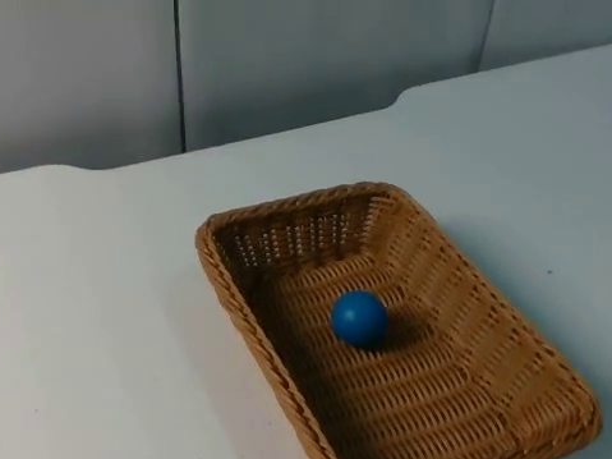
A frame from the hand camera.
1. will need to grip the ball at (358,312), how wide is it
Round it. Tell me briefly.
It's about 4 cm across.
2. How far do you reckon the ball at (358,312) is from the basket at (466,402)? Round it. Tell me briefly.
~10 cm
